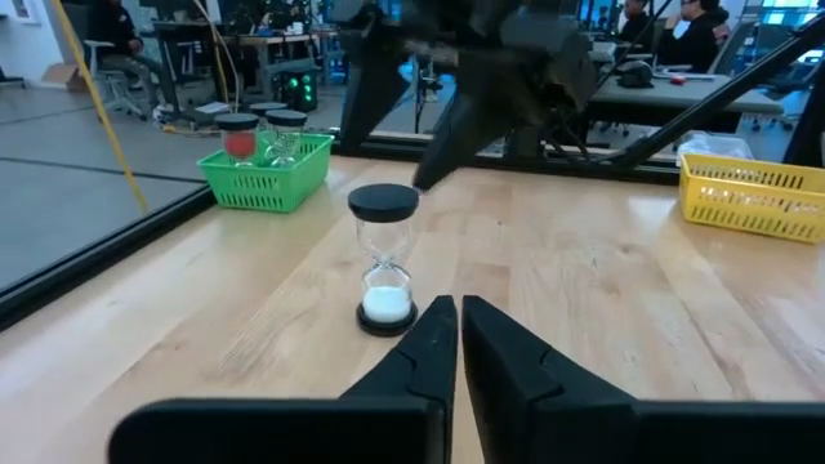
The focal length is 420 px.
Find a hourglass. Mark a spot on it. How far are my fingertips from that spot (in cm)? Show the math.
Where the fingertips would meet: pixel (454, 309), depth ≈ 11.0 cm
Hourglass: pixel (382, 201), depth ≈ 26.3 cm
Ahead = object depth − fingertip depth = 26.3 − 11.0 = 15.3 cm
Right of the fingertips ≈ -3.1 cm
Down from the fingertips ≈ -4.1 cm
Distance = √(ahead² + right² + down²) = √(15.3² + (-3.1)² + (-4.1)²) = 16.1 cm
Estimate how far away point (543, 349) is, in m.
0.074
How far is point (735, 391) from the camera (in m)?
0.258
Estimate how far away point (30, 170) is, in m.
2.860
